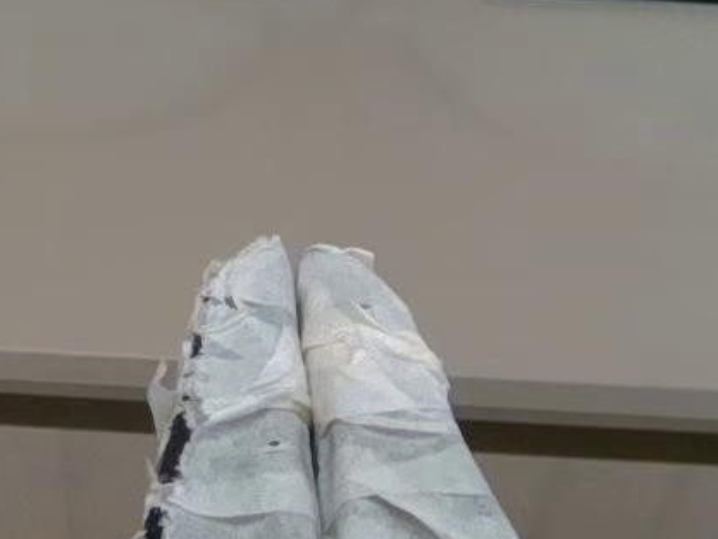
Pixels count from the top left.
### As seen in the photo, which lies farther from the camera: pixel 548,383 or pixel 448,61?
Pixel 448,61, by depth.

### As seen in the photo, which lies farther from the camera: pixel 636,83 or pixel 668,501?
Pixel 636,83, by depth.

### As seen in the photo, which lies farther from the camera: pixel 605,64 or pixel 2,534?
Pixel 605,64, by depth.

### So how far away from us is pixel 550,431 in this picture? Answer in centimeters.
It's roughly 41.5 centimetres from the lens.

